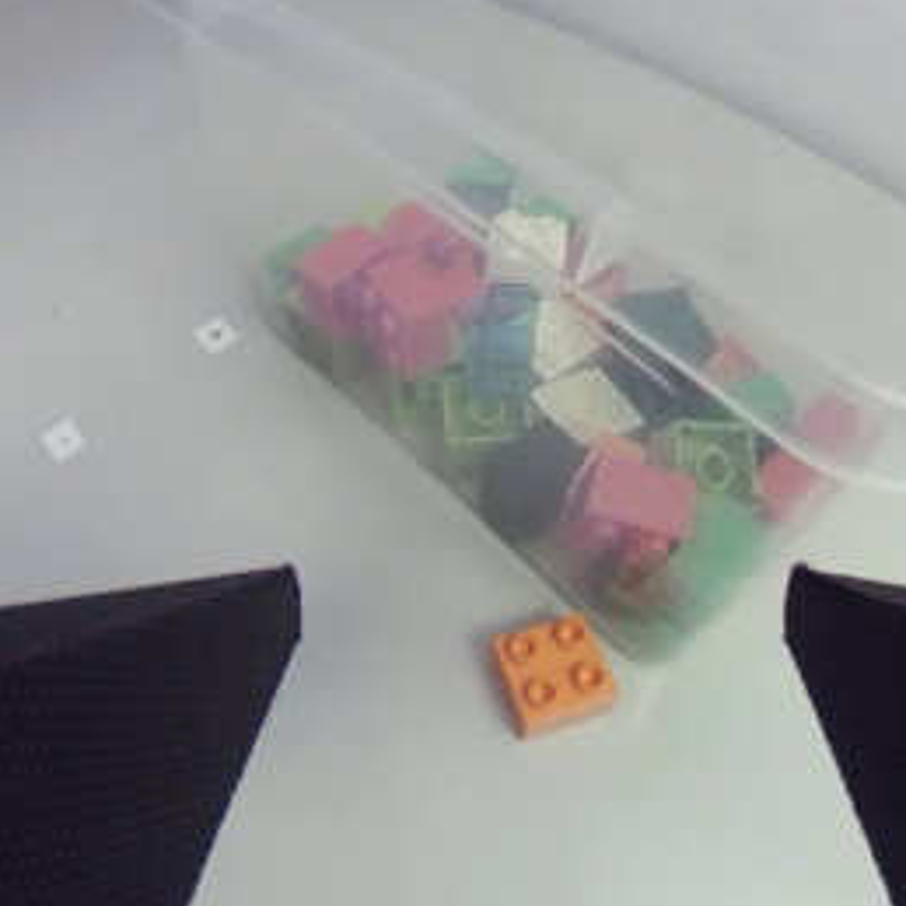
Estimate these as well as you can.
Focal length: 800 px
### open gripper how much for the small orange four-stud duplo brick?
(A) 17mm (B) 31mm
B

